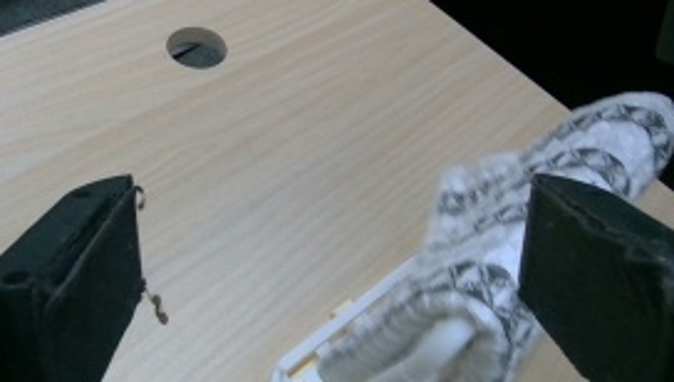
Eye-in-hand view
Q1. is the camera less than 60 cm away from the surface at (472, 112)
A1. Yes.

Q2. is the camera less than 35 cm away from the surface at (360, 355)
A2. Yes.

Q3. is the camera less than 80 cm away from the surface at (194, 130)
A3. Yes.

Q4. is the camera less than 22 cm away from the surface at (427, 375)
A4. Yes.

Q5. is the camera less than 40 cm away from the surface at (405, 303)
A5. Yes.

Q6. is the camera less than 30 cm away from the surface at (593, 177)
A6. Yes.

